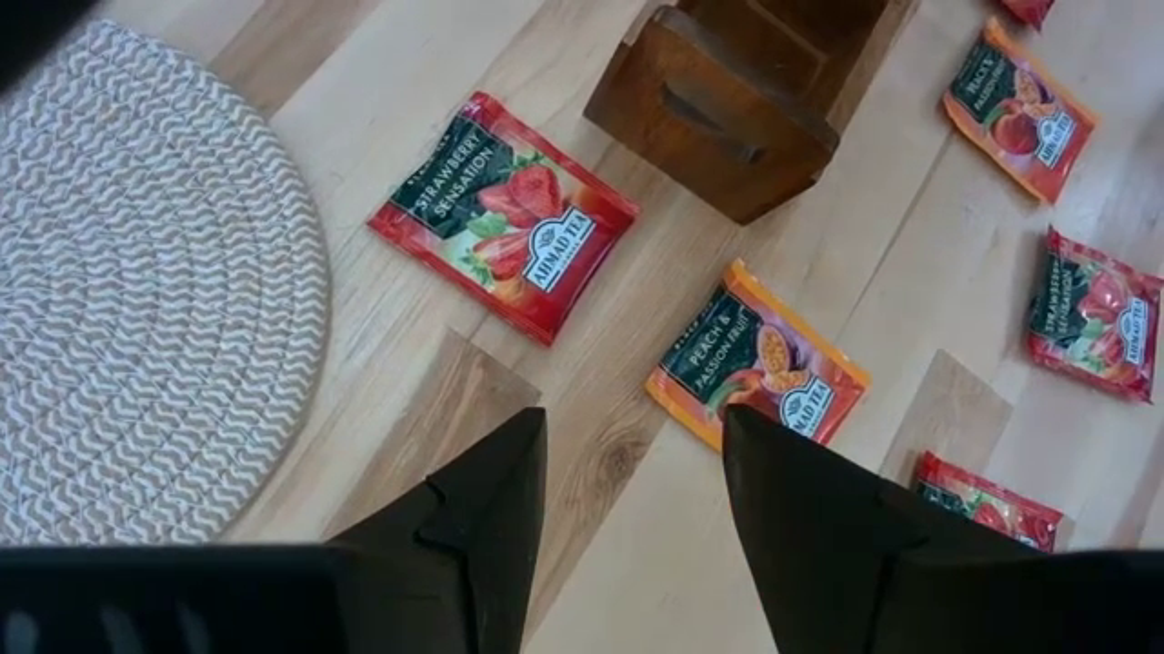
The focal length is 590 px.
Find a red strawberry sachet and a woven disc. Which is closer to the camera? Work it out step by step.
Red strawberry sachet: at (502, 215), depth ≈ 21.0 cm
Woven disc: at (164, 262), depth ≈ 17.9 cm
Compare the depths: 17.9 < 21.0
Answer: woven disc
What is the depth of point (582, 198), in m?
0.219
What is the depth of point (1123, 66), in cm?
30.5
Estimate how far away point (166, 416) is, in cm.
17.4
